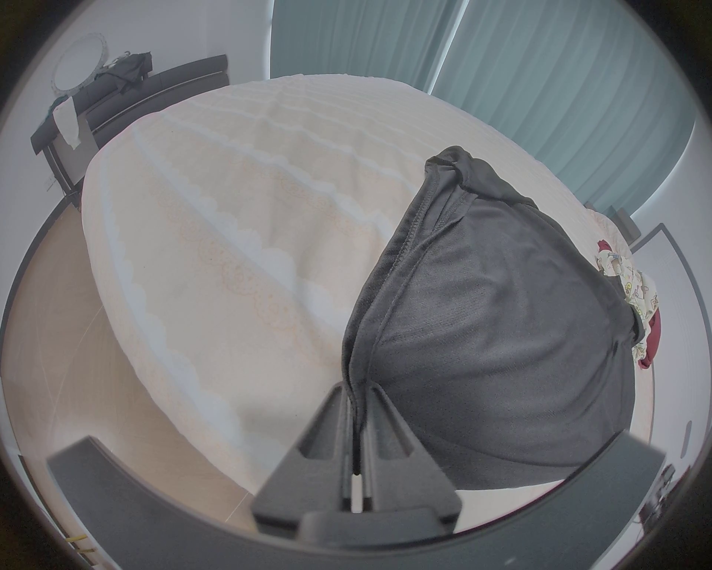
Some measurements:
farther from camera (pixel (322, 318) vs pixel (517, 209)): Pixel (517, 209).
pixel (200, 243) z-depth: 4.1 inches.
depth reading for pixel (198, 233): 4.2 inches.
pixel (446, 433) depth estimate: 3.1 inches.
distance from camera to pixel (283, 333): 3.6 inches.
pixel (269, 271) camera depth: 4.1 inches.
